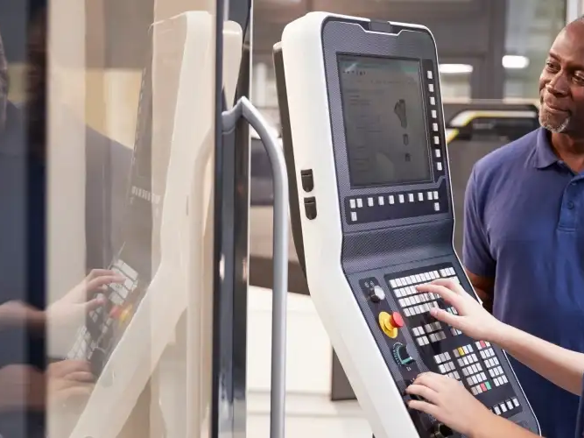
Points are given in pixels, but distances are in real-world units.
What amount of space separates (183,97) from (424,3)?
9.11 feet

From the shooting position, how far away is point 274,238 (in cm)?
106

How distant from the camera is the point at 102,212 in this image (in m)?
0.61

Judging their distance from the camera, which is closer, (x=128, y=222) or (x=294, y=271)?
(x=128, y=222)

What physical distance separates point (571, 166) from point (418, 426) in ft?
2.69

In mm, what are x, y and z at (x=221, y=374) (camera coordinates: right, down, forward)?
(-85, 188, 1066)

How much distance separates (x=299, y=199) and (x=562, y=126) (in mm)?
783

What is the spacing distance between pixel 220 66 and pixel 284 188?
0.56 ft

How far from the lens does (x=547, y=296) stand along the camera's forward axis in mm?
1670

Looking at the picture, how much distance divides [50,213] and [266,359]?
11.0 ft

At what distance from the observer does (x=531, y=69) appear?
11.2ft

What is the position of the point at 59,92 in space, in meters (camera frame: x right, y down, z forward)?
(-0.13, -0.07, 0.49)

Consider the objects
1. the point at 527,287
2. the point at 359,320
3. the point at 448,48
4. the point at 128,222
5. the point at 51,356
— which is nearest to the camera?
the point at 51,356

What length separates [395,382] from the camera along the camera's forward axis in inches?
44.0

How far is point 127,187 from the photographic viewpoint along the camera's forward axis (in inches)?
27.5

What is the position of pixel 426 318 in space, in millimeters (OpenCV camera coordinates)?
(187, 138, 1207)

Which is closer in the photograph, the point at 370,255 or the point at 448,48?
the point at 370,255

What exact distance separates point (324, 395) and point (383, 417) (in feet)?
8.55

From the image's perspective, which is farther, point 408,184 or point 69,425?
point 408,184

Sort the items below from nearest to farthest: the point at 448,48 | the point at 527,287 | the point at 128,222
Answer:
the point at 128,222
the point at 527,287
the point at 448,48

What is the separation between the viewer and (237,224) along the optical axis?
1177 mm

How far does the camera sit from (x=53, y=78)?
0.48 metres

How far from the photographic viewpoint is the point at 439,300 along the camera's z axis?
1245 mm
